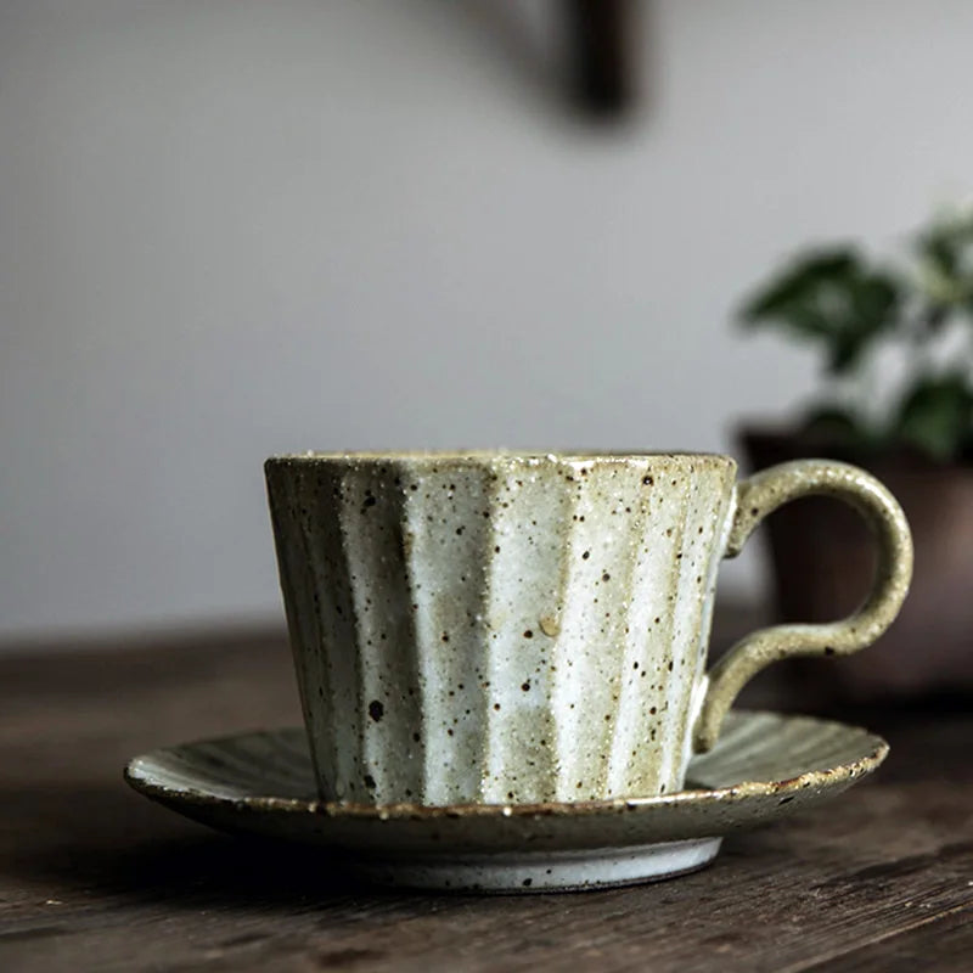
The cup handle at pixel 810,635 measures 38 mm across.
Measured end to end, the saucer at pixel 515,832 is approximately 138 mm.
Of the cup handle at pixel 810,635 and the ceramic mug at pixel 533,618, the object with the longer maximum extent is the ceramic mug.
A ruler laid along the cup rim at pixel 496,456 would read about 88 mm.
